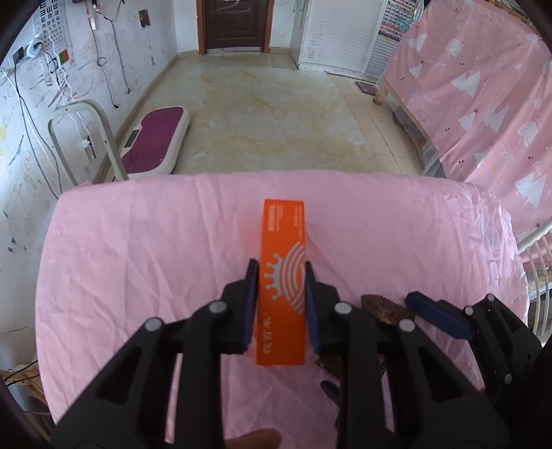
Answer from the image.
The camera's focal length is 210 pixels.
If the wrapper were pushed to the right in the image, would it end up nearer the photo's centre?
Answer: No.
If the photo were cut vertically halfway between the purple-topped platform and the wrapper, would the purple-topped platform be on the right or left piece?
Answer: Left.
Rejecting the object shown higher in the frame, which of the wrapper or the purple-topped platform would be chosen?
Answer: The wrapper.
If something struck the purple-topped platform on its left as seen in the photo, would the purple-topped platform move toward the middle or the edge of the frame?
Answer: The middle.
If you slide a sheet of paper down over the printed photo from its top edge, which of the purple-topped platform or the wrapper gets hidden first?
Answer: The purple-topped platform.
